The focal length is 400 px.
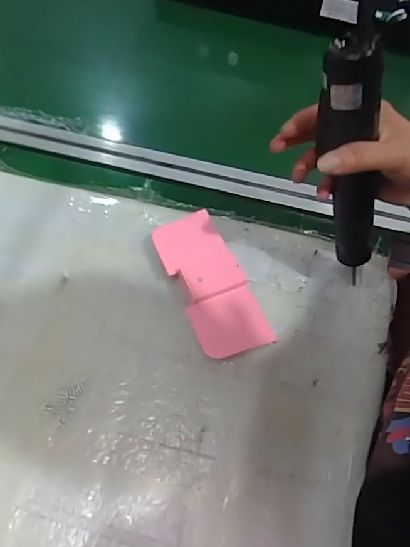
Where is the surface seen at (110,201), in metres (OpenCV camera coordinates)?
(-0.116, -0.089, 0.495)

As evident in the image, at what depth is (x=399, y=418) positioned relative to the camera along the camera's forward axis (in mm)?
264

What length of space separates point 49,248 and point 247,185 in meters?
0.26

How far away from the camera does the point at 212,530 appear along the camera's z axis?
33.2 cm

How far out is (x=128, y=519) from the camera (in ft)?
1.10

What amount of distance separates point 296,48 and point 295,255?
430 mm

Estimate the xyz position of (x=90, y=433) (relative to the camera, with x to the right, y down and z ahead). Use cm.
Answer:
(-10.4, 14.5, 36.5)

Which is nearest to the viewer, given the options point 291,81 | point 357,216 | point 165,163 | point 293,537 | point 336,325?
point 293,537

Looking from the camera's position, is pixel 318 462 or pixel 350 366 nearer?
pixel 318 462

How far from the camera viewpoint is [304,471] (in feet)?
1.16

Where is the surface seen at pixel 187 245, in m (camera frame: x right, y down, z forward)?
(-0.019, -0.030, 0.434)

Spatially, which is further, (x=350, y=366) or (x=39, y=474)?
(x=350, y=366)

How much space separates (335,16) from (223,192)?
1.319 feet

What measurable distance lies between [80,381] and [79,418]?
0.113ft

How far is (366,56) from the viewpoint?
0.27 meters

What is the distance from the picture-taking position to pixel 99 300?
42.5 cm

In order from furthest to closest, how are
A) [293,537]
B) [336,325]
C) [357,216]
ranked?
[336,325], [357,216], [293,537]

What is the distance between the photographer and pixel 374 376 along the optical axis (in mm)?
399

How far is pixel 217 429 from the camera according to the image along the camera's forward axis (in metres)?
0.37

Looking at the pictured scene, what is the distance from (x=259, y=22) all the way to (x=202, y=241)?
48.2 cm

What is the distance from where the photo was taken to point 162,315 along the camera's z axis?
16.62 inches

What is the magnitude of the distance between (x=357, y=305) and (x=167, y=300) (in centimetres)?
20.6

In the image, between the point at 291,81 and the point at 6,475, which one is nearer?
the point at 6,475
